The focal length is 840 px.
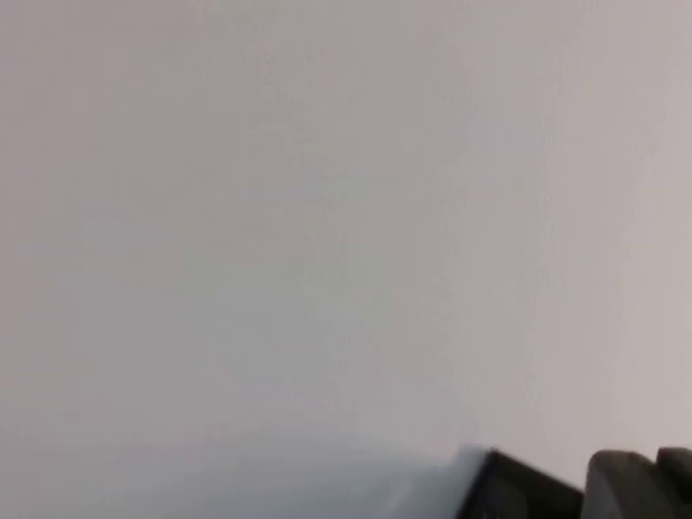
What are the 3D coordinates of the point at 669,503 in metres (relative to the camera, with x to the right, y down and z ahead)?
(0.037, 0.028, 0.096)

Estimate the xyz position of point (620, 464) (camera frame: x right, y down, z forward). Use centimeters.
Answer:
(3.5, 2.6, 10.8)

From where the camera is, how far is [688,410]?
0.654 metres

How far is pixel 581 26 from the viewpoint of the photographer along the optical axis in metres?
0.581

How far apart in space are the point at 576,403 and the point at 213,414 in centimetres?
27.1

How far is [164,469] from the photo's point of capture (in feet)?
1.912

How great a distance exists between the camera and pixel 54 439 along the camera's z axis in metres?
0.561

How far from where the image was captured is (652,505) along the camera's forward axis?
96 mm

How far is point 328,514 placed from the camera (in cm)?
61.5

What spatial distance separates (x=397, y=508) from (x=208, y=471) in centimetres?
14.6

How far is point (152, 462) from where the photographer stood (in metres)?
0.579

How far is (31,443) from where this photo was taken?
0.559 metres

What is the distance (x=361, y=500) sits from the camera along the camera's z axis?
0.618 meters

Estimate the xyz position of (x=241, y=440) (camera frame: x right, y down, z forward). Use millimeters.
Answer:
(-74, 128, 587)

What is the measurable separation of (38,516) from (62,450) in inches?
2.08
